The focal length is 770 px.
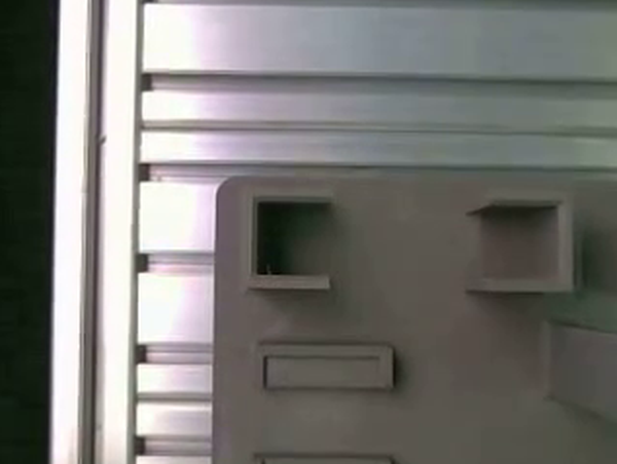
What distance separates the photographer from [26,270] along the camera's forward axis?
3.864 ft

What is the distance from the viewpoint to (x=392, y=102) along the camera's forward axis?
34.7 cm

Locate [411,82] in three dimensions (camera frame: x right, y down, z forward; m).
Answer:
(0.046, -0.066, 0.348)

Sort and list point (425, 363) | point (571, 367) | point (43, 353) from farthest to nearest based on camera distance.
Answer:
1. point (43, 353)
2. point (425, 363)
3. point (571, 367)

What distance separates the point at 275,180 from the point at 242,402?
9.7 cm

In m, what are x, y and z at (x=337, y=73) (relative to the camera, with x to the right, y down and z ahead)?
(0.013, -0.071, 0.347)

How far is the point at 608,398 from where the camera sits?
0.27 meters

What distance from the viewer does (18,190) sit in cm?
118.3

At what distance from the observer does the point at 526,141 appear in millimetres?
348

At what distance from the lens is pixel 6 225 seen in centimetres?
118.0

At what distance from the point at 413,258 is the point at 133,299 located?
4.88 inches

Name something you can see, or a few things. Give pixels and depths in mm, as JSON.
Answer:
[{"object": "slatted table", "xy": [489, 6], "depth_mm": 350}, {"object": "grey fixture", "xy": [489, 379], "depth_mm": 333}]

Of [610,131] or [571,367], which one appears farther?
[610,131]

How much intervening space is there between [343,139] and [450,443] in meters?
0.14

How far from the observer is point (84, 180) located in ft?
1.11

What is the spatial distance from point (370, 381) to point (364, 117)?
4.55 inches

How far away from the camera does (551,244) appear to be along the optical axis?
306 mm

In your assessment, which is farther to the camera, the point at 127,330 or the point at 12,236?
the point at 12,236
